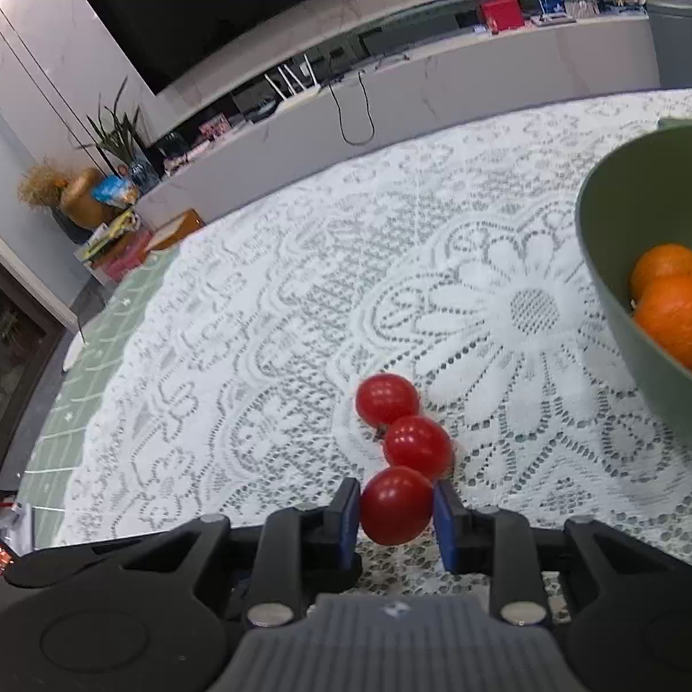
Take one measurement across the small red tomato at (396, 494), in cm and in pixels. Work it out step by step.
True size ≈ 2.6 cm
Opposite edges: (396, 466), (396, 544)
Size in the image = 544 − 466 = 78 px
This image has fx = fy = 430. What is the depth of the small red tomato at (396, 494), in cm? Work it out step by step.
Depth = focal length × true size ÷ size in the image = 430 × 2.6 ÷ 78 = 14.3 cm
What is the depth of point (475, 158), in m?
0.37
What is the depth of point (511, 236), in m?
0.28
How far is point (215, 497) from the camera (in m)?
0.26
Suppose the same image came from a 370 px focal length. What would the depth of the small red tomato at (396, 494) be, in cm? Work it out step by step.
Depth = focal length × true size ÷ size in the image = 370 × 2.6 ÷ 78 = 12.3 cm
